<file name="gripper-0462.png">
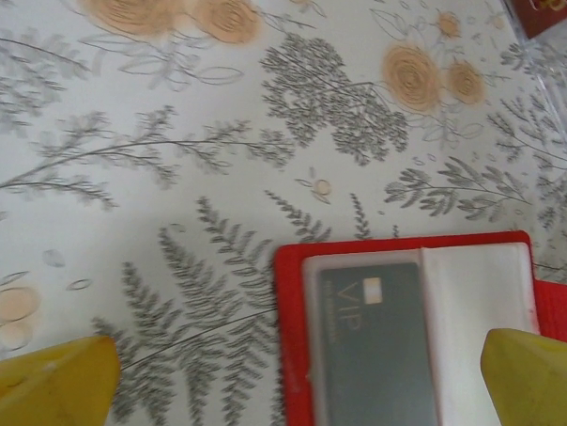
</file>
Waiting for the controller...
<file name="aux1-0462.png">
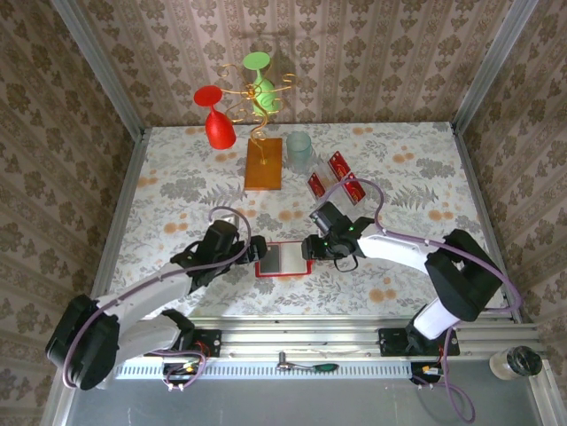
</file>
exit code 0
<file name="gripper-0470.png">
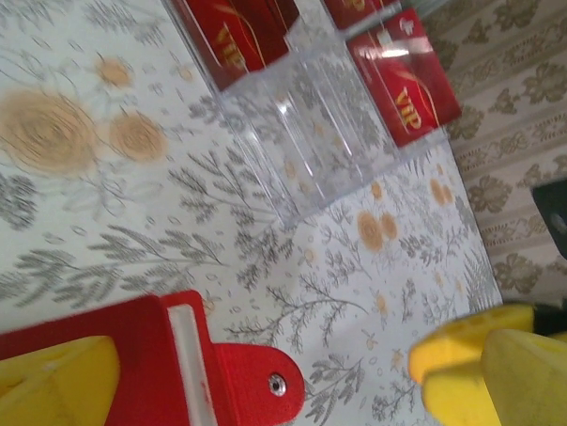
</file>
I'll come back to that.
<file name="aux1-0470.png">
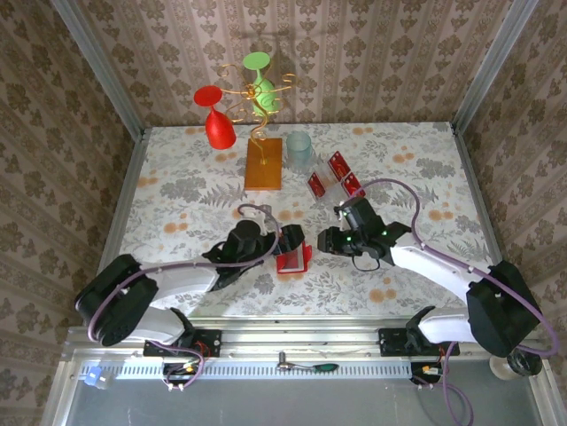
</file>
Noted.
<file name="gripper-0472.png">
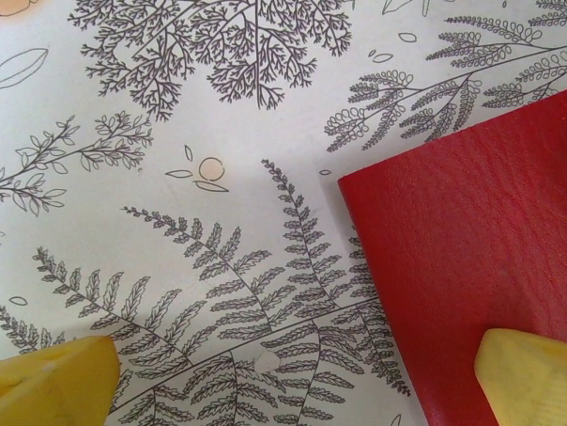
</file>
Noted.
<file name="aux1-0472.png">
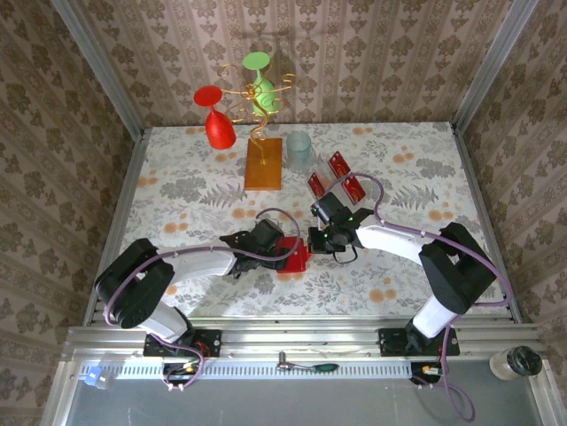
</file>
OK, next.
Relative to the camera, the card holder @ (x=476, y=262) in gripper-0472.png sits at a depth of 9.3 cm.
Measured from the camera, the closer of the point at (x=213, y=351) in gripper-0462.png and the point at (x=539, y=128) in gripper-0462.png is the point at (x=213, y=351) in gripper-0462.png.
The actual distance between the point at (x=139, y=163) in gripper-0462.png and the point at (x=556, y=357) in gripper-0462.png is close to 14.2 cm.
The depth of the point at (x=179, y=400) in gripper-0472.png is 10.4 cm.
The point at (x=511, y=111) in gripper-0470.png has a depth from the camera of 60.6 cm.
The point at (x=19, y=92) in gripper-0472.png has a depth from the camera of 11.3 cm.
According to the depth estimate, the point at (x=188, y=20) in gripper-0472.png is 11.4 cm from the camera.
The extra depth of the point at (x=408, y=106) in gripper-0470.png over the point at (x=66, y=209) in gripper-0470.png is 10.3 cm.
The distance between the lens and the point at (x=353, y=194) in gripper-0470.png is 33.9 cm.
